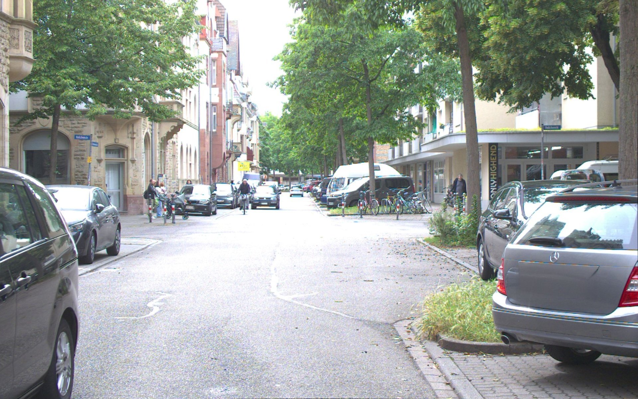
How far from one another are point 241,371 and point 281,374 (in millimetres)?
343

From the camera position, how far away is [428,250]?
24.0 m

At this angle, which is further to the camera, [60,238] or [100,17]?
[100,17]

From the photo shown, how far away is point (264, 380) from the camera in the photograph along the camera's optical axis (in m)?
8.56

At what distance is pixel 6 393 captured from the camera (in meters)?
5.87

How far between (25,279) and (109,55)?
123 ft

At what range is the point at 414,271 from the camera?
18525mm

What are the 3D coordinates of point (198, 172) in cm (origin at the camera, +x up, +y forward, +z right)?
(148, 7281, -756)

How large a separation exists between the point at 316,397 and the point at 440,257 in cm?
1403

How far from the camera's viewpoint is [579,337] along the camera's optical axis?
770 centimetres

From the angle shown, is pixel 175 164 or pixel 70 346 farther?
pixel 175 164

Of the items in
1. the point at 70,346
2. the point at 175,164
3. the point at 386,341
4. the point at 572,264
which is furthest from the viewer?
the point at 175,164

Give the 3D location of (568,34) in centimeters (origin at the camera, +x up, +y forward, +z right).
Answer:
(468, 3340, 737)

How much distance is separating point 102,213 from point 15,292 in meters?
15.8

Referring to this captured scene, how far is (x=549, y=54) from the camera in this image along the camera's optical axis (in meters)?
36.2

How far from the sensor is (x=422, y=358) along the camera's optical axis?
966cm

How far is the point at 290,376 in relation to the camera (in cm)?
886

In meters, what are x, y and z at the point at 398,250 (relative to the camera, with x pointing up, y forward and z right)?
(-1.15, 24.11, 1.73)

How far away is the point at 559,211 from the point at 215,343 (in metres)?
3.81

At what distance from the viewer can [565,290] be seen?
7936 millimetres

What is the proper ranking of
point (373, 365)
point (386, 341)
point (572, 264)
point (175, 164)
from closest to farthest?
point (572, 264)
point (373, 365)
point (386, 341)
point (175, 164)

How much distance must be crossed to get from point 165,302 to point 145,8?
1090 inches

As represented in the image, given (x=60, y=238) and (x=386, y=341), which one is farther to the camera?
(x=386, y=341)
